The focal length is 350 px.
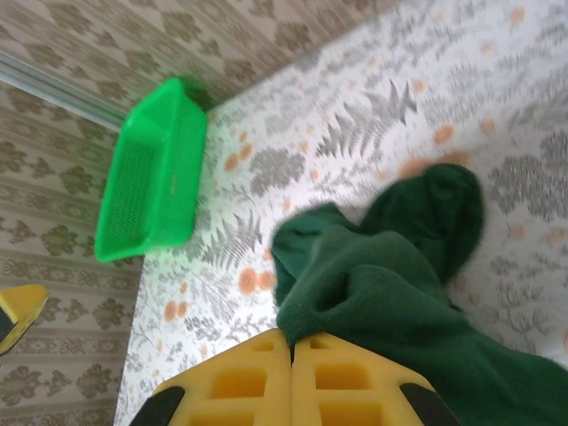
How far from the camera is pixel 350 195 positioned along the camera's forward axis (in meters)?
0.455

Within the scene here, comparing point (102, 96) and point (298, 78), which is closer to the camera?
point (298, 78)

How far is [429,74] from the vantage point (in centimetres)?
42.6

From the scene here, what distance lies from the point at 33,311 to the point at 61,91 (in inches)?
25.04

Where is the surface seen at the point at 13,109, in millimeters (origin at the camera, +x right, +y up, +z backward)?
(-568, 215, -713)

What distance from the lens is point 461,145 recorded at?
0.374 metres

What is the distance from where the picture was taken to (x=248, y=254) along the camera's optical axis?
0.556 m

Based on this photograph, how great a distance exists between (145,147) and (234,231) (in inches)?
16.52

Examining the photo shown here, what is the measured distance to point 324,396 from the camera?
2.36 inches

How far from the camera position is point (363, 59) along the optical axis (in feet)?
1.665

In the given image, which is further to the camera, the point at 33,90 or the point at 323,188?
the point at 33,90

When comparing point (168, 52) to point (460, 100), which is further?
point (168, 52)

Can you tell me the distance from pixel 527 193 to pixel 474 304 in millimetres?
116

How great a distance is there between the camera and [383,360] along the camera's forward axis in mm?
72

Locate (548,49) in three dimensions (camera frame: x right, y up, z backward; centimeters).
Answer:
(26.2, 16.4, -34.3)

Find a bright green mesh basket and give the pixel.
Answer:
[147, 192]

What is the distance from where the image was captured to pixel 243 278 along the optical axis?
54.7cm

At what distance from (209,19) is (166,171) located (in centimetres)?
27.2
